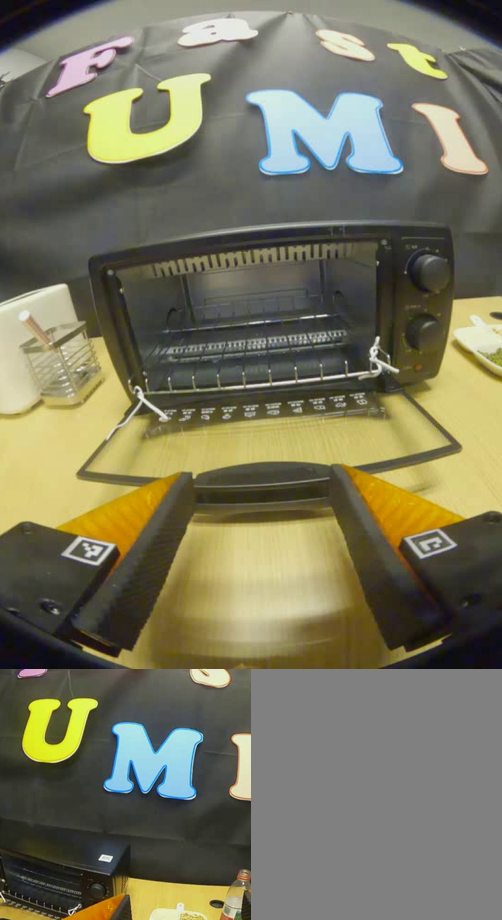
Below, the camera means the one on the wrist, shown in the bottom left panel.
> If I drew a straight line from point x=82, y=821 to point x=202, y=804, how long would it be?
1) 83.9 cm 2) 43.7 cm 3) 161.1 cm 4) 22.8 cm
2
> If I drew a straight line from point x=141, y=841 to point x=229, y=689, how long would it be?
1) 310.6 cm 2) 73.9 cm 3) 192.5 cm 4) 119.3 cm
2
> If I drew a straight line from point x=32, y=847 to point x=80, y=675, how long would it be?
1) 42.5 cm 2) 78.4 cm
2
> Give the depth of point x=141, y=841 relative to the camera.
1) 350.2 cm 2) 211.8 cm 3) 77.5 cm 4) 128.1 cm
3
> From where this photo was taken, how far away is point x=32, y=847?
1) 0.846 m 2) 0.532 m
2
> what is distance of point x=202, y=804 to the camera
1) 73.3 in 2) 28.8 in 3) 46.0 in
2
